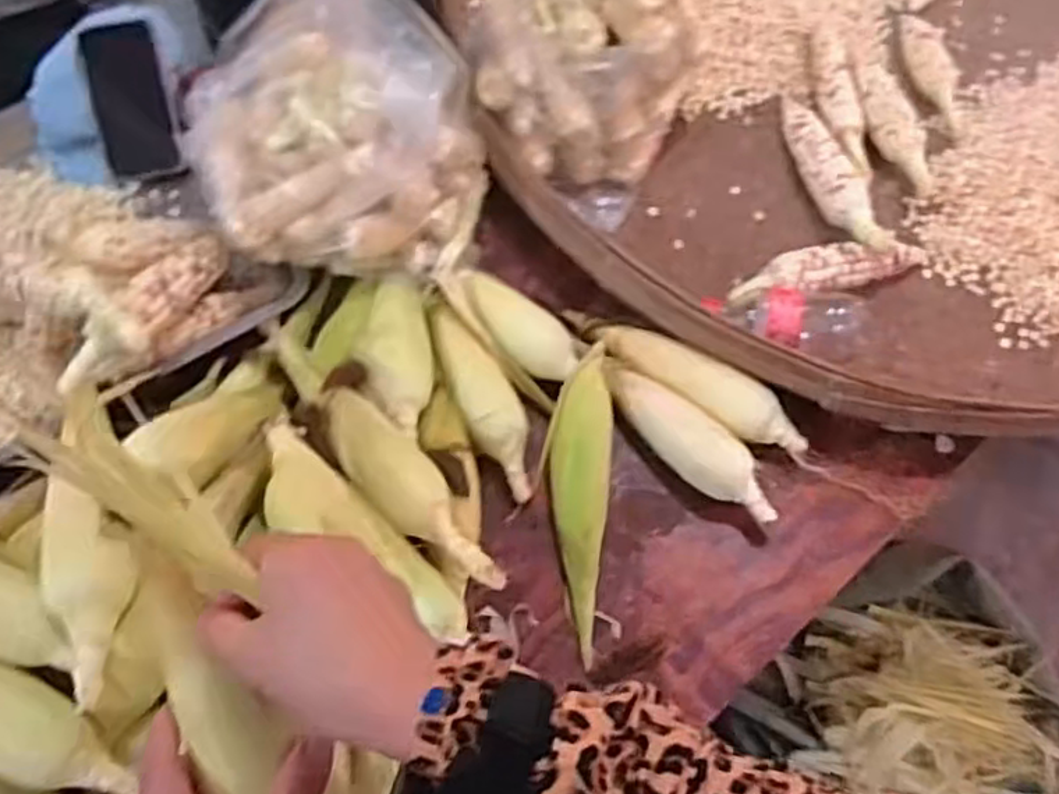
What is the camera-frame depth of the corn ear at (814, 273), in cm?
89.4
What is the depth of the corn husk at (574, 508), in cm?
77.0
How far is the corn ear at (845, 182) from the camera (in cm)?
95.7
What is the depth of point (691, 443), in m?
0.783
